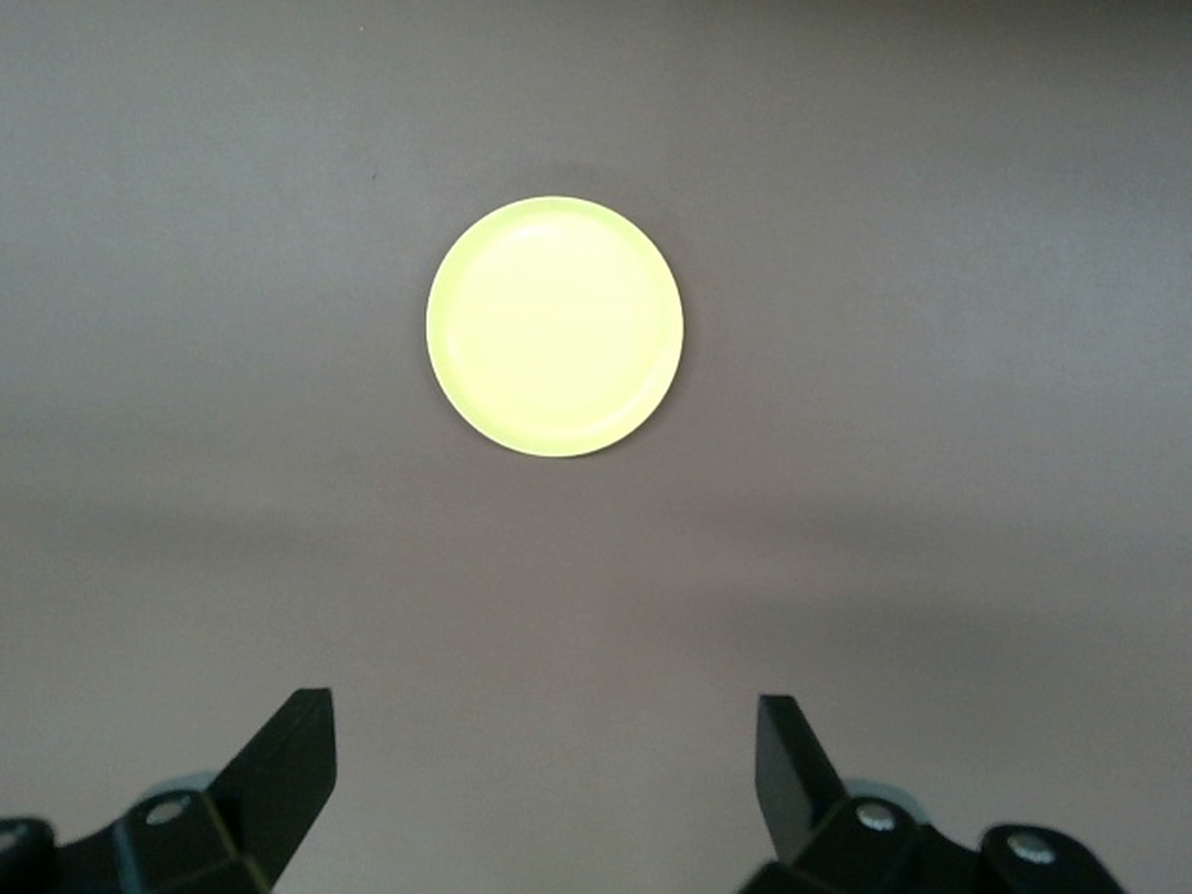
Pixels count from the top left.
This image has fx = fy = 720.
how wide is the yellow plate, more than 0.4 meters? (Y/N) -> N
